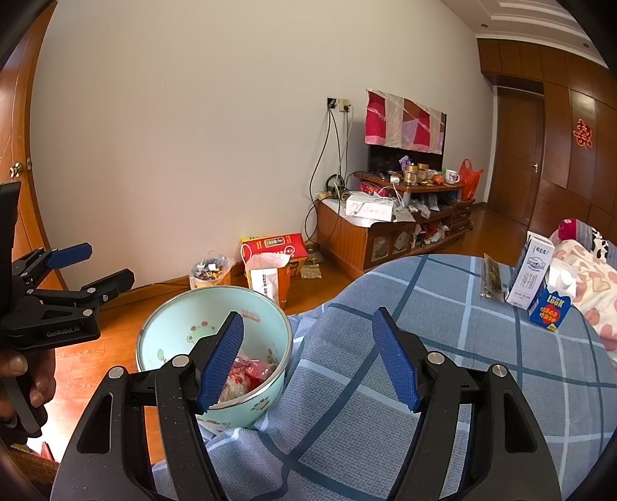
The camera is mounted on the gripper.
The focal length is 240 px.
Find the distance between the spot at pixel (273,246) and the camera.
~1290 millimeters.
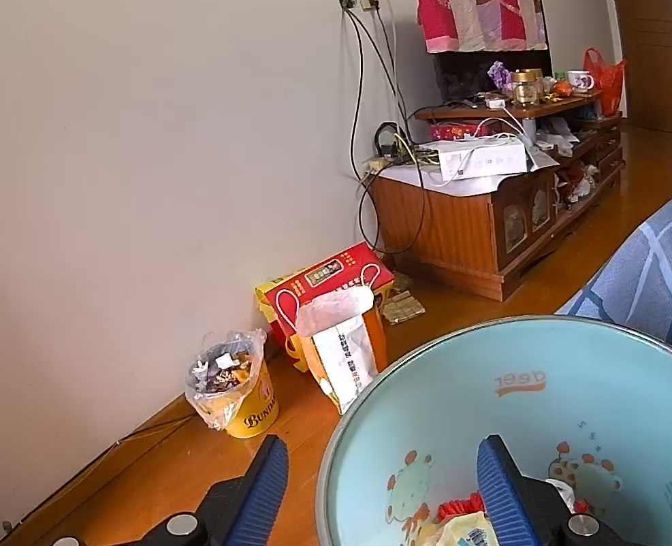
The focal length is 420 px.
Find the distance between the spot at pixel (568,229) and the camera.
~1518 millimeters.
